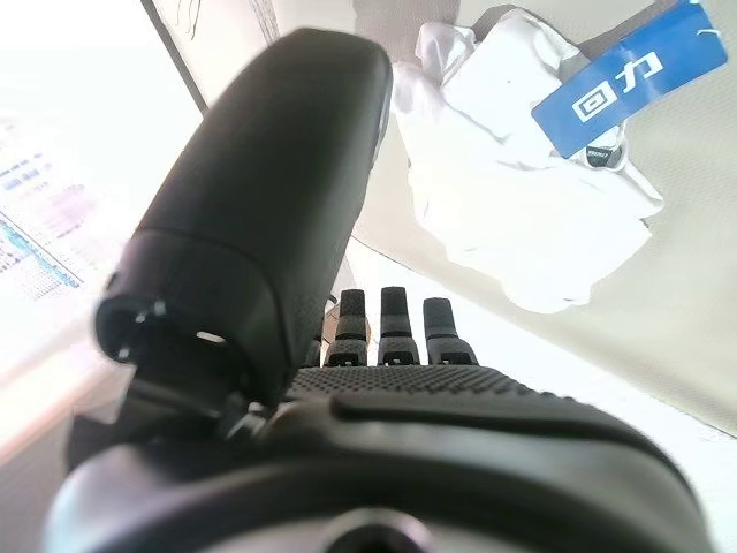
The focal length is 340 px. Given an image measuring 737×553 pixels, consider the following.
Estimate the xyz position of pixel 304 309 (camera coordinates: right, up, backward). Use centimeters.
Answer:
(-0.6, -0.6, -6.1)

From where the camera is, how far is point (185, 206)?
0.05 metres

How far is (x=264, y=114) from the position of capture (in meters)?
0.06

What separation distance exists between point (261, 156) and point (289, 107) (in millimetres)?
14

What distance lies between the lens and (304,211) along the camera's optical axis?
2.38 inches

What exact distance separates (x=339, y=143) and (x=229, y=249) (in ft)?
0.11

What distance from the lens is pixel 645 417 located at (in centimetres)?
43.4

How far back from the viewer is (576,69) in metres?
0.29

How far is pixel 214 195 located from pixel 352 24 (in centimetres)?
52.5

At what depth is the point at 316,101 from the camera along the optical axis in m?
0.07

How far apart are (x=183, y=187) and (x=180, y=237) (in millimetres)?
10

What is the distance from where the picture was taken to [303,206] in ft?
0.20

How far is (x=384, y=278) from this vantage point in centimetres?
80.2

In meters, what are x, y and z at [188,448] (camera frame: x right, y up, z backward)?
(-0.021, -0.024, -0.049)

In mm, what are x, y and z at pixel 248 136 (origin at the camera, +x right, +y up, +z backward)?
(-16, 24, -60)

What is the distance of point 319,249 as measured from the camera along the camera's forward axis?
6.4 cm

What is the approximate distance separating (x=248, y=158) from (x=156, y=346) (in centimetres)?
3.2
